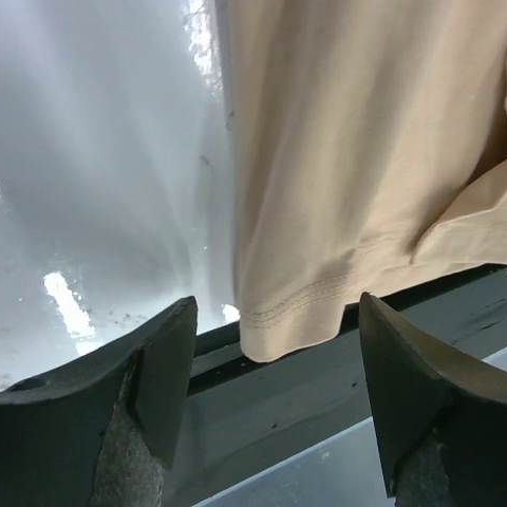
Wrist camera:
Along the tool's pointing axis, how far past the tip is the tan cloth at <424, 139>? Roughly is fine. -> 6 cm.
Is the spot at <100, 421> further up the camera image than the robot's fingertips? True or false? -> False.
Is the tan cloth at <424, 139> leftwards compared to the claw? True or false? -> False
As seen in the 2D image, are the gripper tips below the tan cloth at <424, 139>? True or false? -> True.
